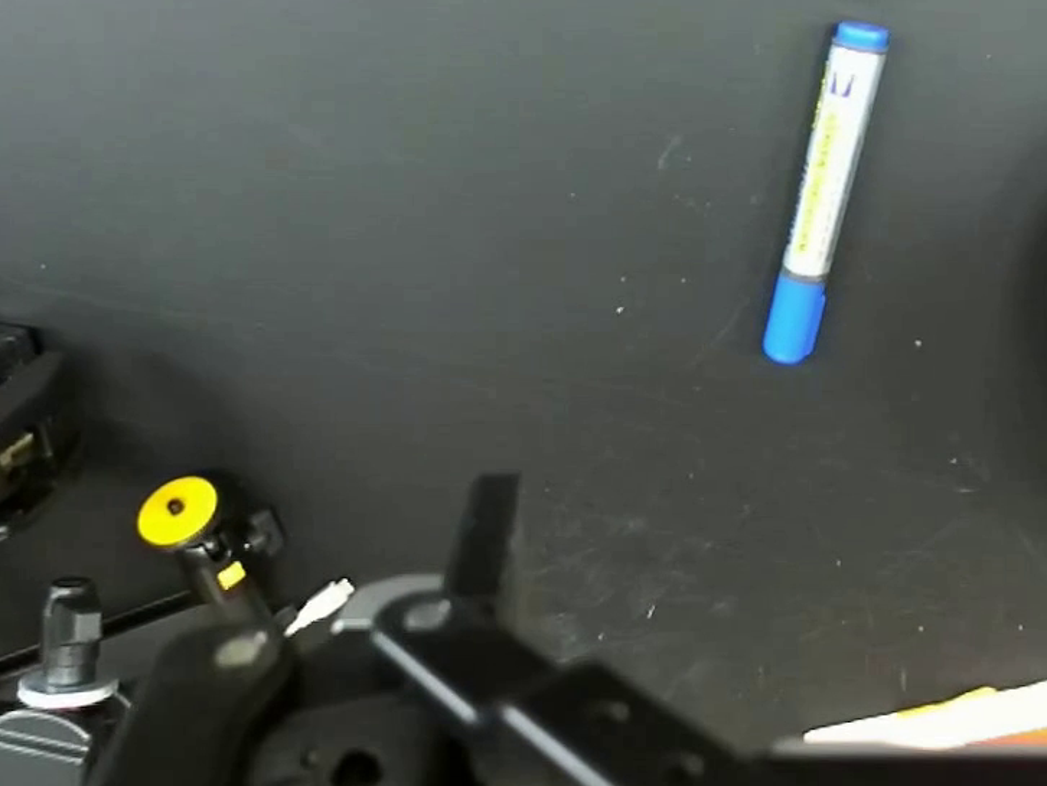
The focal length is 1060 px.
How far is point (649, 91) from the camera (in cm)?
39.0
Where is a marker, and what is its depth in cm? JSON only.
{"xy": [822, 191], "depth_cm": 39.5}
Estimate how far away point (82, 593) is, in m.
0.418
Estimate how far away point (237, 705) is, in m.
0.099
